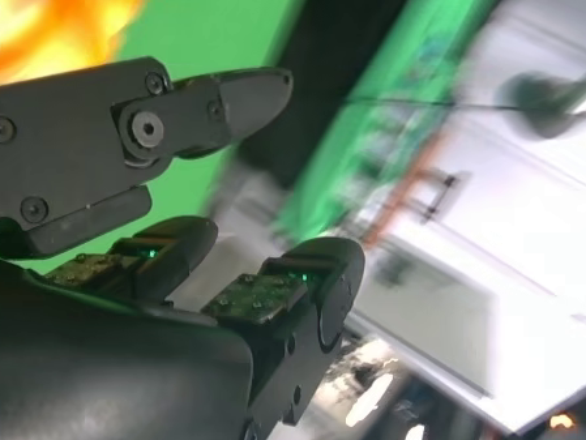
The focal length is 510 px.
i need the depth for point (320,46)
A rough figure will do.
Point (320,46) sits about 0.8 m away.
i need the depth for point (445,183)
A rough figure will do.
Point (445,183) sits about 1.1 m away.
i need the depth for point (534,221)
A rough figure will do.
Point (534,221) sits about 1.9 m away.
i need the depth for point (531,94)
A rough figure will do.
Point (531,94) sits about 1.3 m away.
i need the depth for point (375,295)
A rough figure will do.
Point (375,295) sits about 1.3 m away.
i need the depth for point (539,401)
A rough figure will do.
Point (539,401) sits about 2.1 m away.
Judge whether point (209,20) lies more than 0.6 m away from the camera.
no
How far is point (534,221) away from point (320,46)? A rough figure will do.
Estimated: 1.5 m.
